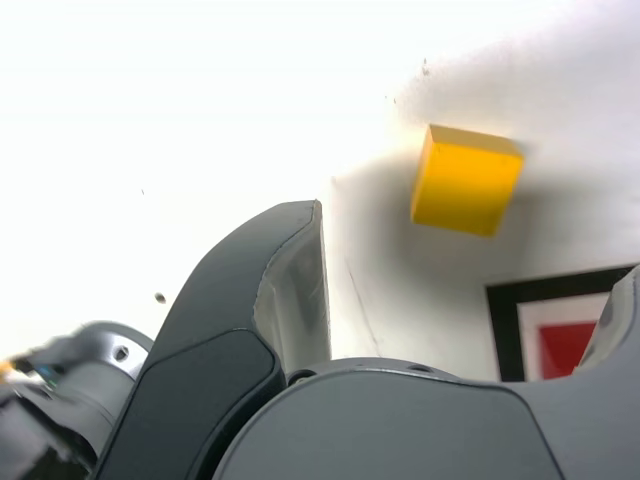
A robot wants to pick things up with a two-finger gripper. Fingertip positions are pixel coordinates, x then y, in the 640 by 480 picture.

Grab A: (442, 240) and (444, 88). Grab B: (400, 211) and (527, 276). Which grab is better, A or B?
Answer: A

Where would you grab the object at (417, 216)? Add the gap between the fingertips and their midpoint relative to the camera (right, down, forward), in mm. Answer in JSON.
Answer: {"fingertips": [[398, 159], [518, 185]], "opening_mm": 63, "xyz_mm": [73, -36, 203]}

